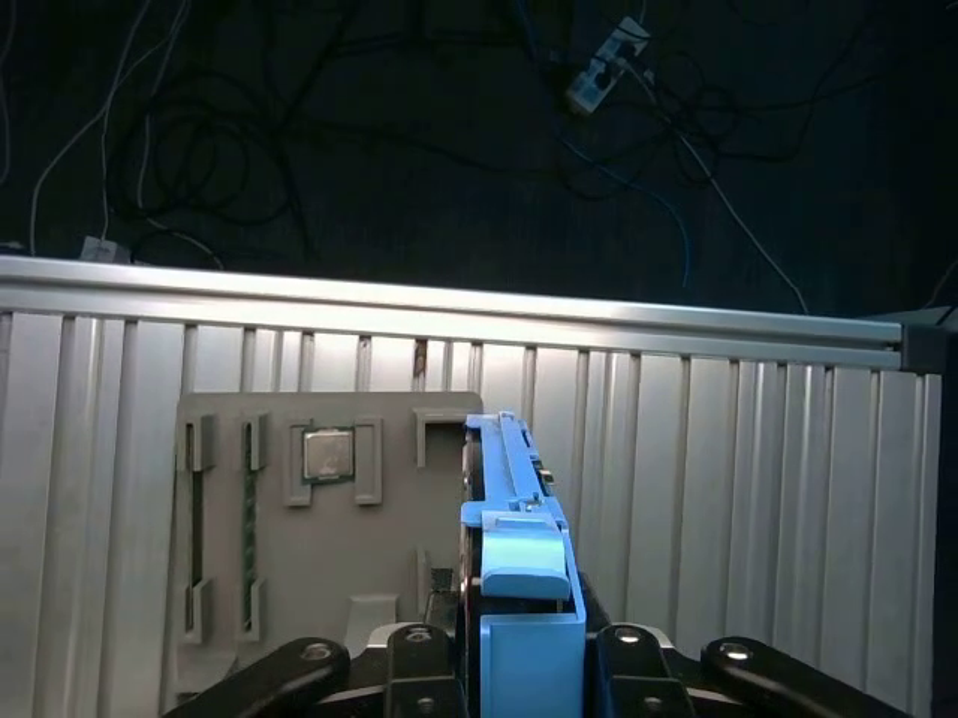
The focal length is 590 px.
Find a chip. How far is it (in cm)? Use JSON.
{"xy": [324, 455], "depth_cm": 40.1}
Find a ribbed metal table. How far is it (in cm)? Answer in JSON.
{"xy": [749, 449], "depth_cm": 45.4}
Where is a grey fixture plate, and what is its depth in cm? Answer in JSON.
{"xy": [226, 597], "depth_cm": 39.5}
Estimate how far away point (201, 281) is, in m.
0.409
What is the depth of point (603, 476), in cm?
44.1
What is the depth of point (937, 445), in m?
0.472
